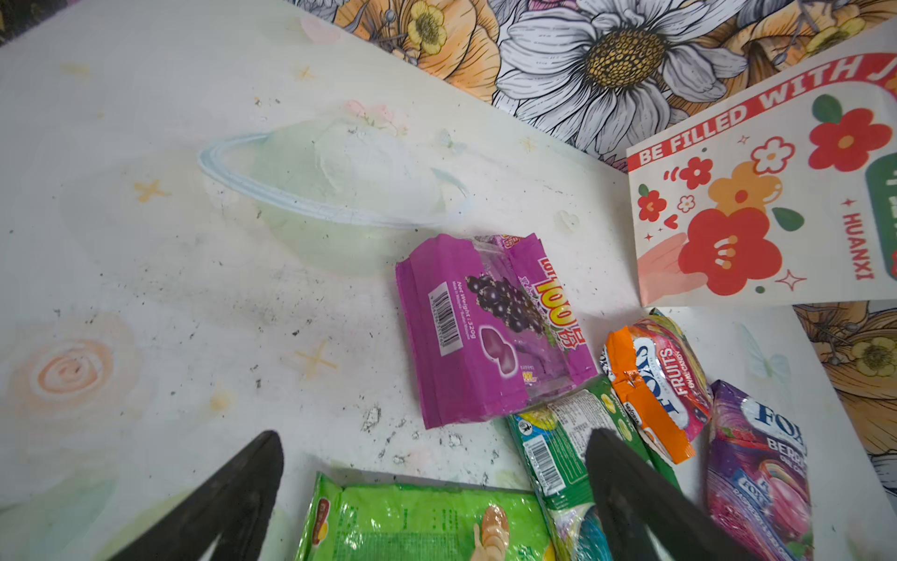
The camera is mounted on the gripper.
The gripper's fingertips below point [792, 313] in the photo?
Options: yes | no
yes

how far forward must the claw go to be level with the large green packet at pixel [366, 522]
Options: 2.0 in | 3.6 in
2.0 in

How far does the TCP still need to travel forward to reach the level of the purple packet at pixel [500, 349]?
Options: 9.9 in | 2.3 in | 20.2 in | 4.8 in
4.8 in

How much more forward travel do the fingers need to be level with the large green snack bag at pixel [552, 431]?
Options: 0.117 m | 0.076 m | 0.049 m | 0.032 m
0.117 m

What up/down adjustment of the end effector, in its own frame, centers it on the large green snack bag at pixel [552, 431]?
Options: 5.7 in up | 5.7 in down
5.7 in down

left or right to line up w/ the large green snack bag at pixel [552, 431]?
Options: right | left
right

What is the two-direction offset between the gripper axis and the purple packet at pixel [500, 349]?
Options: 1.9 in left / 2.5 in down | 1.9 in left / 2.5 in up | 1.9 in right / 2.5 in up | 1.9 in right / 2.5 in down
1.9 in right / 2.5 in down

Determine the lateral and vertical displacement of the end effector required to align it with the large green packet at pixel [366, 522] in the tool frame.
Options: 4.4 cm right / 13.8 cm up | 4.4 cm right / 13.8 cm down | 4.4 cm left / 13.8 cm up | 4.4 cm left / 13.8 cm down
4.4 cm left / 13.8 cm down

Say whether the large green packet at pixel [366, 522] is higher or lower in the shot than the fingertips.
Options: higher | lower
lower

